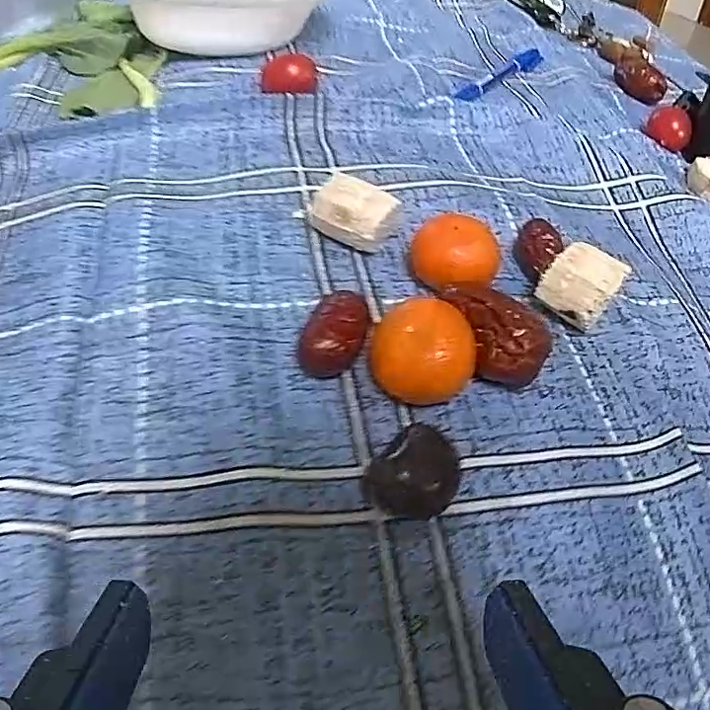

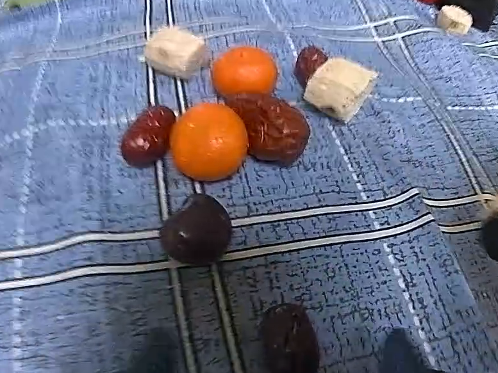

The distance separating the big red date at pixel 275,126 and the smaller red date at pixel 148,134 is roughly 5 cm.
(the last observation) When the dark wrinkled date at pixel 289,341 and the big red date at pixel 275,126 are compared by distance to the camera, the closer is the dark wrinkled date.
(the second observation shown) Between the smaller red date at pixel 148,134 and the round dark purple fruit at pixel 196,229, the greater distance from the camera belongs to the smaller red date.
